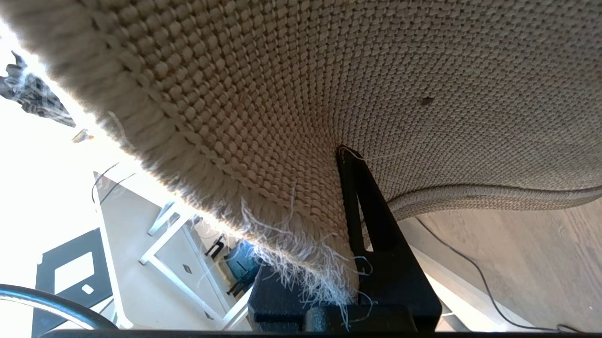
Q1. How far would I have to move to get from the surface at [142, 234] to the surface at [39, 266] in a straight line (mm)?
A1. Around 290 mm

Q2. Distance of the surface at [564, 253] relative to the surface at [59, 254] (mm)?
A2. Around 1267 mm

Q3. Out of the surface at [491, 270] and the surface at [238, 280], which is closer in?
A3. The surface at [491, 270]

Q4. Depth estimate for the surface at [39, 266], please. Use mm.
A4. Around 920 mm

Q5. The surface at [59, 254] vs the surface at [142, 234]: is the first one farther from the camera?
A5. No

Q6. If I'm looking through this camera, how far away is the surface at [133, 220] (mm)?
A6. Around 1135 mm

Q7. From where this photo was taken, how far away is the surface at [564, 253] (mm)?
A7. Around 534 mm

